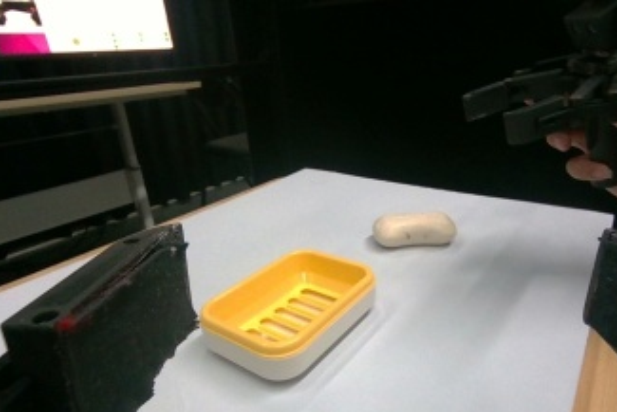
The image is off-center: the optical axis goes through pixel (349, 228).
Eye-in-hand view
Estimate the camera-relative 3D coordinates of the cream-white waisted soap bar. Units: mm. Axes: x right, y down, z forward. [79, 1, 460]
